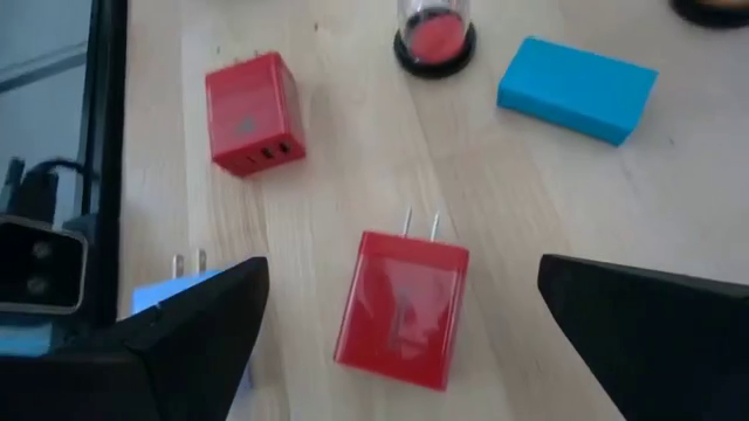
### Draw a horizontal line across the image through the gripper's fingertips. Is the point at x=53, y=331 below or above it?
Below.

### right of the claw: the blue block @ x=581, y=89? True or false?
True.

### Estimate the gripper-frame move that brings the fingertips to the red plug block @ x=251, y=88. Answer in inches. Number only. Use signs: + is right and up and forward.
[-3.0, 1.8, 4.6]

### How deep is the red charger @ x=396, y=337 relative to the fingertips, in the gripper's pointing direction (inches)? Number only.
1.0

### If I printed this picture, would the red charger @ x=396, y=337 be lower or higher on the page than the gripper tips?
Lower.

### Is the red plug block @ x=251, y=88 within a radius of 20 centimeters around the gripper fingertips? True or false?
True.

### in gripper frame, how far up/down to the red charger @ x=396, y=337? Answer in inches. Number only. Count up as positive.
-1.7

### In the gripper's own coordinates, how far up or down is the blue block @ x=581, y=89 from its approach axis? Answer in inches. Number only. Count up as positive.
1.8

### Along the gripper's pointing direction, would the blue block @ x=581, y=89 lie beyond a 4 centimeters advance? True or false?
True.

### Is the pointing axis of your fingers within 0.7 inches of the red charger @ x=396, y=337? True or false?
False.

